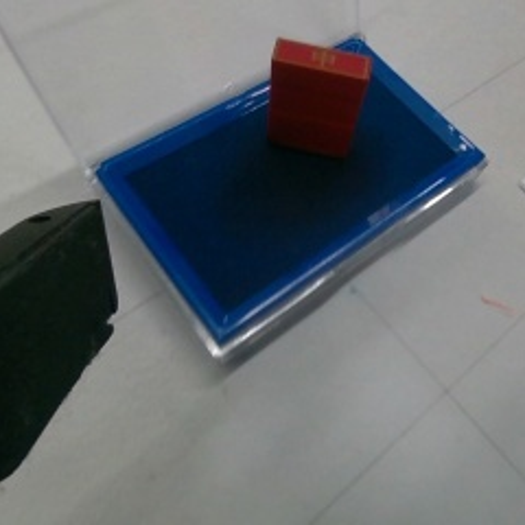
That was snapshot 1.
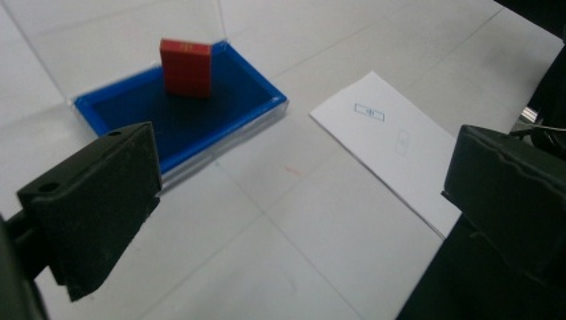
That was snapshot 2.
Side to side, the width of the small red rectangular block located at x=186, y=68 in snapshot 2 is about 3 cm.
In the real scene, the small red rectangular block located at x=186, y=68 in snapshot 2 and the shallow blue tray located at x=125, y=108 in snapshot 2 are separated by 5 cm, point to point.
